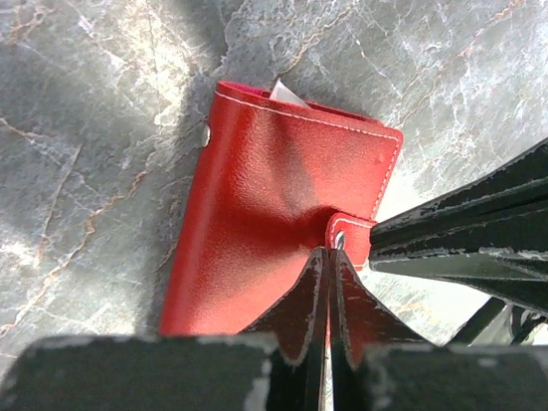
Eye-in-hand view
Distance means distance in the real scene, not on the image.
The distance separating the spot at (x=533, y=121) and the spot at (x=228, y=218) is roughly 20.3 centimetres.
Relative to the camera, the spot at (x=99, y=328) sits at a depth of 14.7 centimetres.
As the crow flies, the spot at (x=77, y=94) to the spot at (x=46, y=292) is 5.8 centimetres.
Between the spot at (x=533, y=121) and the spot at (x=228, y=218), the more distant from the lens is the spot at (x=533, y=121).
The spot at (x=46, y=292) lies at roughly 13.3 centimetres from the camera.
